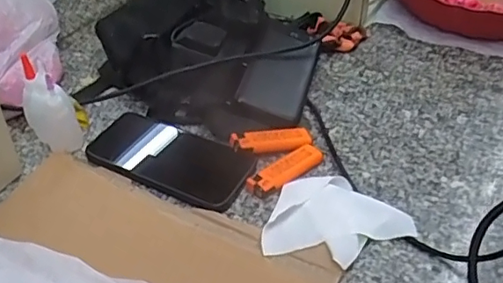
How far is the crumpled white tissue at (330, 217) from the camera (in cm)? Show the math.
Edge pixels: (273, 208), (417, 234)
Physical size across the view ≈ 12.6 cm
Size in pixels = sqrt((417 - 273)^2 + (234 - 208)^2) = 146 px
Focal length ≈ 550 px
Depth = focal length * physical size / size in pixels = 550 * 12.6 / 146 = 47.5 cm
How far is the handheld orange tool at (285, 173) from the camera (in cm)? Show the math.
Edge pixels: (250, 190), (319, 149)
Physical size across the view ≈ 7.7 cm
Size in pixels = sqrt((319 - 250)^2 + (190 - 149)^2) = 80 px
Depth = focal length * physical size / size in pixels = 550 * 7.7 / 80 = 52.9 cm
